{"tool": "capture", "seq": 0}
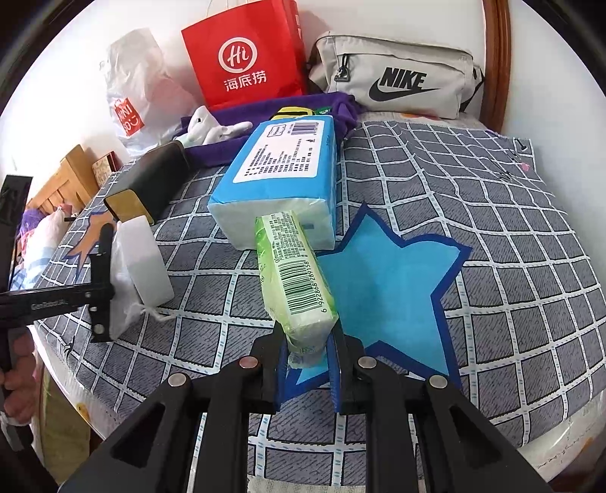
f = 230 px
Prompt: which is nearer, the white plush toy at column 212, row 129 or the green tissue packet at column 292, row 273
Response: green tissue packet

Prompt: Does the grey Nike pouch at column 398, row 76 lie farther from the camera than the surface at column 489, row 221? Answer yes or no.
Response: Yes.

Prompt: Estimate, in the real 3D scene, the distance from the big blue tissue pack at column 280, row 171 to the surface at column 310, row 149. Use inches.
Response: 1.5

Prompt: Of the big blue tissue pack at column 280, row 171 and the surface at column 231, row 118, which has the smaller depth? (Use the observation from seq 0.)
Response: big blue tissue pack at column 280, row 171

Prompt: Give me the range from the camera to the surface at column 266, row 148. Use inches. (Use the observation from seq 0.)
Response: 7.5

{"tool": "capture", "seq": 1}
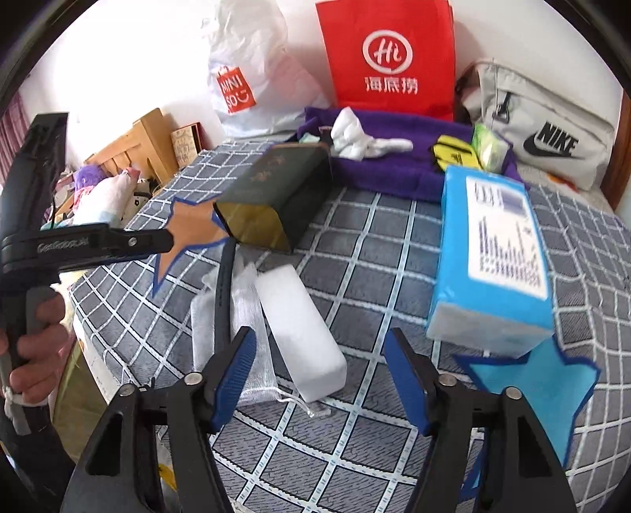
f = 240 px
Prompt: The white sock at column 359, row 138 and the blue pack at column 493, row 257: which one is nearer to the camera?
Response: blue pack

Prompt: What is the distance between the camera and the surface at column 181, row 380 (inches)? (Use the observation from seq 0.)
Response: 2.4

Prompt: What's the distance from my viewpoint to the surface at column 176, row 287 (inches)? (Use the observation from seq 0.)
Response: 7.1

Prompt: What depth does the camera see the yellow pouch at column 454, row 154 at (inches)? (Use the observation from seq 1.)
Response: 10.5

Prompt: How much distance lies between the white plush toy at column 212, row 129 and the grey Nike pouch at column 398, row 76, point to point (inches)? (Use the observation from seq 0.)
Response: 13.8

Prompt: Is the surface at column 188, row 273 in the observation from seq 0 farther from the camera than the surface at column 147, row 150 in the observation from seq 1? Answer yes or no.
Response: No.

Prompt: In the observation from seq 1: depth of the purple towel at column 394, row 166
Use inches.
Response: 9.4

